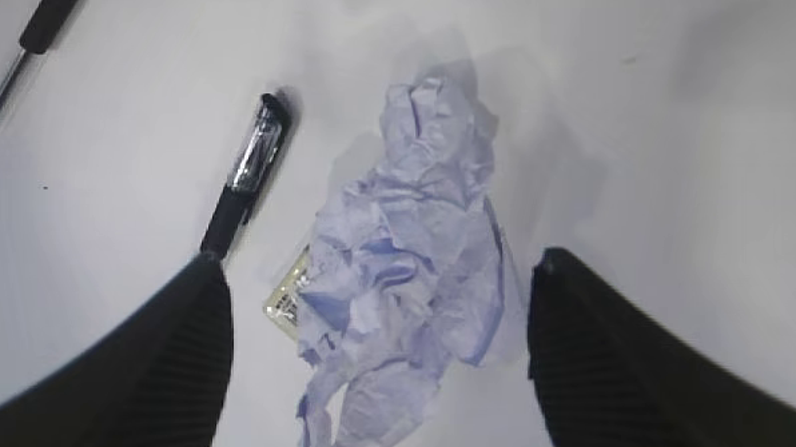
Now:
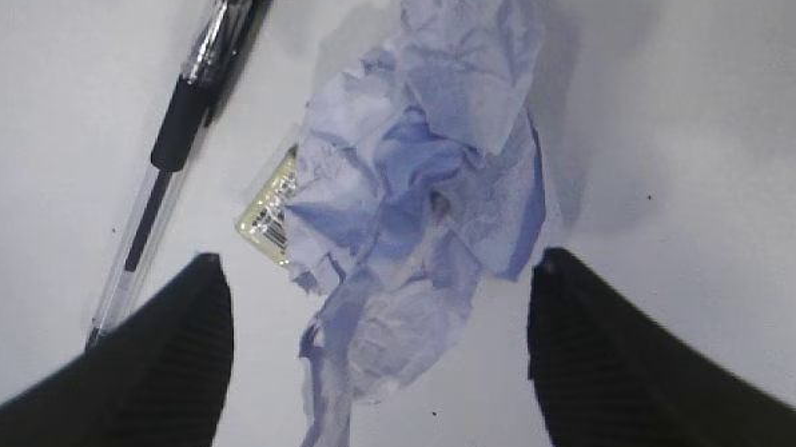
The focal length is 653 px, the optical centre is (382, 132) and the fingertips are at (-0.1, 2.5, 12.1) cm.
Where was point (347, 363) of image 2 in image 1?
[334, 424]
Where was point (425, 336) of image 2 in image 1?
[404, 409]
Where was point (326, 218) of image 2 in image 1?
[327, 305]
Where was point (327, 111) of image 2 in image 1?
[332, 220]
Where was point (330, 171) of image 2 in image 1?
[331, 268]
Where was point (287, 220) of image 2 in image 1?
[299, 306]
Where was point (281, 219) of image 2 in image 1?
[297, 303]
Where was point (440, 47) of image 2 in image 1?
[405, 180]
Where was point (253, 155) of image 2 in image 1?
[279, 249]
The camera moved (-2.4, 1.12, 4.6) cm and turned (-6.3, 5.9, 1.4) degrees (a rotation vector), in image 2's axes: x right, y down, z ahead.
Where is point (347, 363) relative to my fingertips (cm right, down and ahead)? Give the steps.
In image 1: (334, 424)
Lens distortion: small
With the camera's turn undone = (334, 424) rotated by (6.3, -5.9, -1.4) degrees = (275, 346)
Parallax in x = 275 - 347 = -72 px
Pixels from centre = 275 - 382 = -107 px
Depth = (focal length * move right - pixels from centre * move ahead) / parallax = (653 * (-2.4) - (-107) * 4.6) / (-72) = (-1567.2 - (-492.2)) / (-72) = -1075 / (-72) = 14.9 cm
Right of the camera = (x - centre x) * depth / focal length = (347 - 382) * 14.9 / 653 = -0.8 cm
Down from the camera = (y - centre y) * depth / focal length = (363 - 132) * 14.9 / 653 = 5.3 cm
Offset = (right, down, depth) - fingertips = (-0.8, 5.3, 14.9) - (-0.1, 2.5, 12.1) = (-0.7, 2.8, 2.8) cm
Is that point where the fingertips would close? no
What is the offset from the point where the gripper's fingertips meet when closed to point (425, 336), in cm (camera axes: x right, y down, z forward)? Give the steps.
In image 1: (404, 409)
Lens distortion: small
With the camera's turn undone = (404, 409) rotated by (6.3, -5.9, -1.4) degrees = (343, 328)
Parallax in x = 343 - 425 = -82 px
Pixels from centre = 343 - 382 = -39 px
Depth = (focal length * move right - pixels from centre * move ahead) / parallax = (653 * (-2.4) - (-39) * 4.6) / (-82) = (-1567.2 - (-179.4)) / (-82) = -1387.8 / (-82) = 16.9 cm
Right of the camera = (x - centre x) * depth / focal length = (425 - 382) * 16.9 / 653 = 1.1 cm
Down from the camera = (y - centre y) * depth / focal length = (336 - 132) * 16.9 / 653 = 5.3 cm
Offset = (right, down, depth) - fingertips = (1.1, 5.3, 16.9) - (-0.1, 2.5, 12.1) = (1.2, 2.8, 4.8) cm
Is that point where the fingertips would close? no
